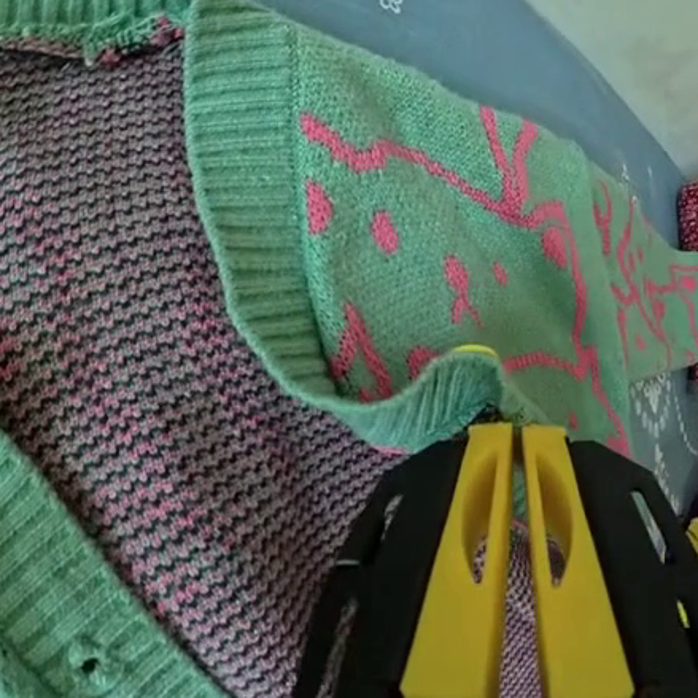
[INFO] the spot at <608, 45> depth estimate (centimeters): 39.7
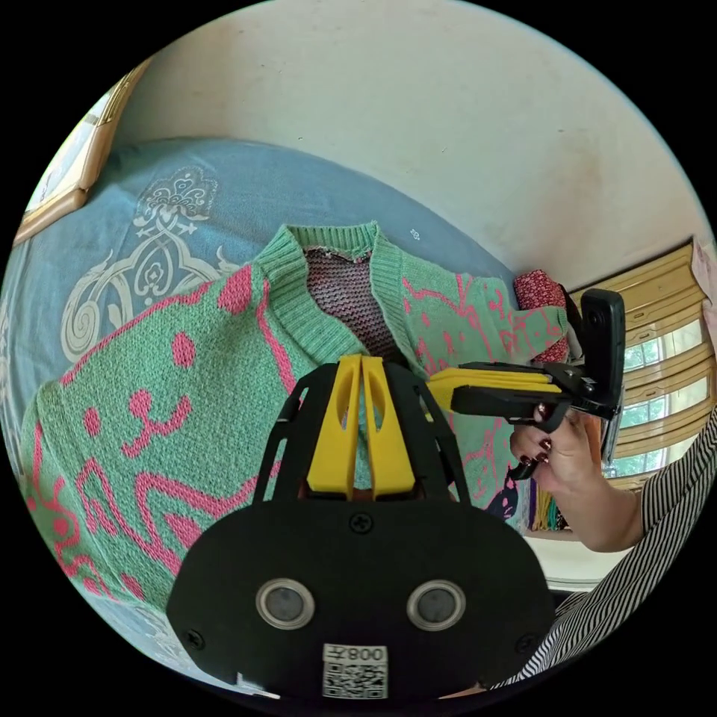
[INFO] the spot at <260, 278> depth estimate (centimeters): 14.5
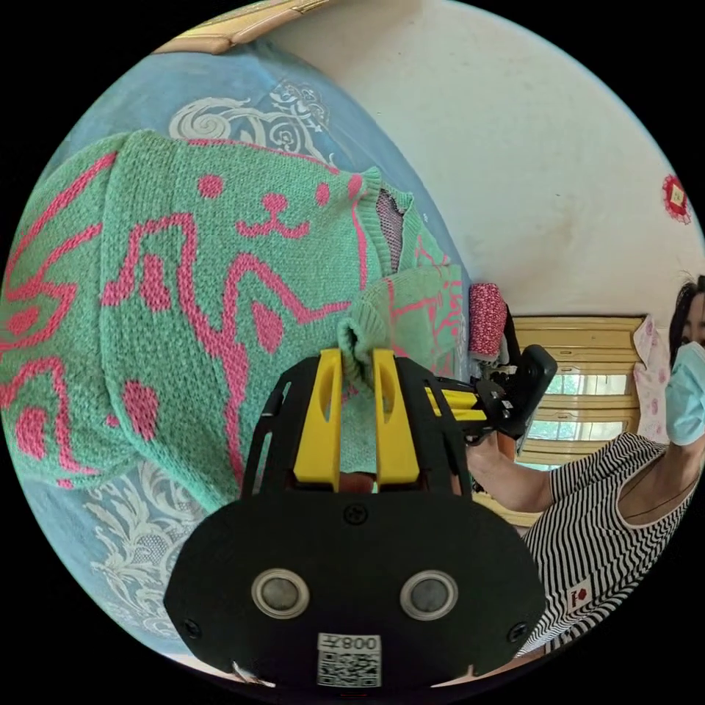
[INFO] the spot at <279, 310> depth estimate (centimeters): 13.6
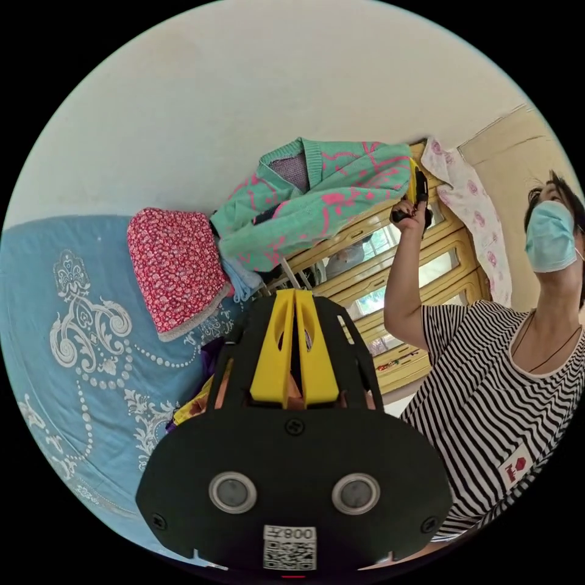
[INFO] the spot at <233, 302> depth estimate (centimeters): 90.9
